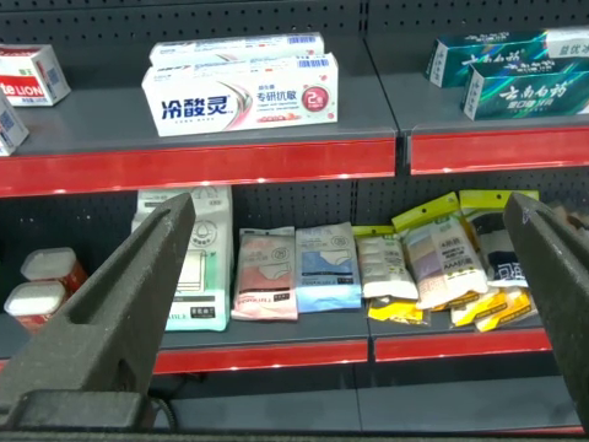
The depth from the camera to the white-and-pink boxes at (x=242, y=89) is 39.4 centimeters.
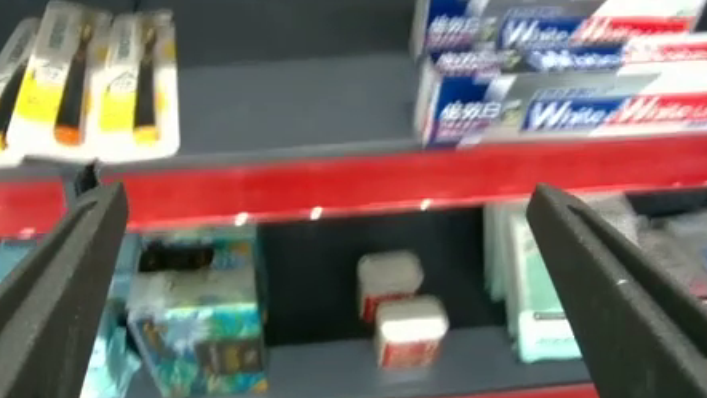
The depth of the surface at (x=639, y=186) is 41.7 centimeters.
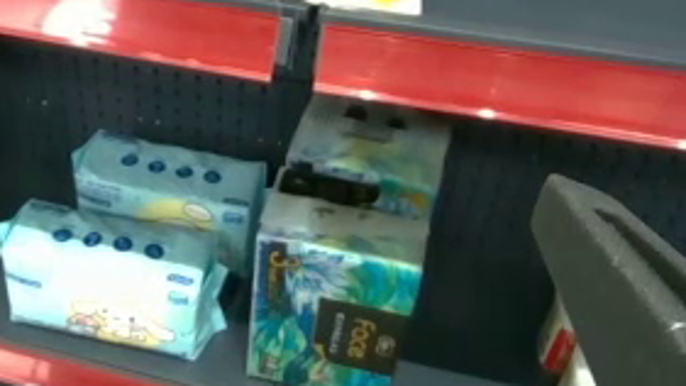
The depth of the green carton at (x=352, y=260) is 63.6 centimeters.
